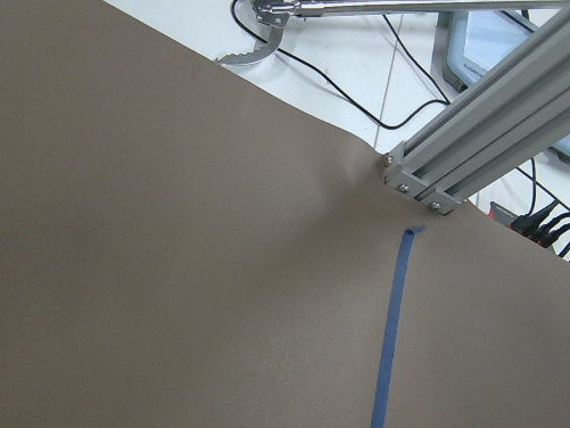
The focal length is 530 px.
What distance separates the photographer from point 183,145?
0.366 meters

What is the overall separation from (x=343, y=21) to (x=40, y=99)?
1.474ft

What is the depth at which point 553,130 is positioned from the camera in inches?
13.60

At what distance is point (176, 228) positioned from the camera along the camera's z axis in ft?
1.107

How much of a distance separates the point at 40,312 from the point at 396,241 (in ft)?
0.838

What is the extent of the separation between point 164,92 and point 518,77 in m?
0.235

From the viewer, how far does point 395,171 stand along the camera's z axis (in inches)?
16.55

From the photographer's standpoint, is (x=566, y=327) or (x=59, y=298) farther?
(x=566, y=327)

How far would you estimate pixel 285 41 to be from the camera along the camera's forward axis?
0.617 m

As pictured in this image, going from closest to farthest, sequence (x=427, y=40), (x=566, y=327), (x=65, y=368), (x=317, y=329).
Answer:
1. (x=65, y=368)
2. (x=317, y=329)
3. (x=566, y=327)
4. (x=427, y=40)

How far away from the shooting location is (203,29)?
0.567m

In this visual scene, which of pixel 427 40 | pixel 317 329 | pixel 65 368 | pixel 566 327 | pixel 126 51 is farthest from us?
pixel 427 40

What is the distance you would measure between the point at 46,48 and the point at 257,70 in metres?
0.262

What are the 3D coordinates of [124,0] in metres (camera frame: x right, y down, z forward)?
(-0.160, -0.213, 0.537)

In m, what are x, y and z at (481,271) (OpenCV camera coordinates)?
(0.166, 0.049, 0.442)

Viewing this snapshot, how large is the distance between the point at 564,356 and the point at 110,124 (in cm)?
40.7

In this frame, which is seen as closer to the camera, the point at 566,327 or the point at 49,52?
the point at 49,52

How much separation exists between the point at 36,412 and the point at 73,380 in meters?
0.022

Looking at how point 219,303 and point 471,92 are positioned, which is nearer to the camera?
point 219,303

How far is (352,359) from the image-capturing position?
35.1 centimetres

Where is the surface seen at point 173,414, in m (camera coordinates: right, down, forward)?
(-0.061, 0.110, 0.288)

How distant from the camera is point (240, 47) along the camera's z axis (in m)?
0.580

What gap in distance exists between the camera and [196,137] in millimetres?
374
